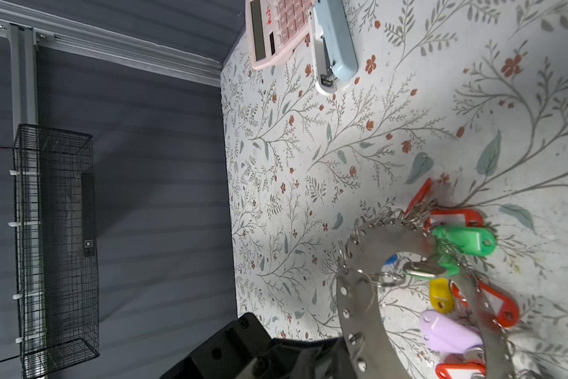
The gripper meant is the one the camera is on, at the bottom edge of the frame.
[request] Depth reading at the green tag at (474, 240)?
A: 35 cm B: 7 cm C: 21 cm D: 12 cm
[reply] C
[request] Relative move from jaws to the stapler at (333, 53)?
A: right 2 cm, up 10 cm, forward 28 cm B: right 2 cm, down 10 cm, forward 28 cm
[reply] A
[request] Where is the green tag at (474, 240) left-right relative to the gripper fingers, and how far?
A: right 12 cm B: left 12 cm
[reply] A
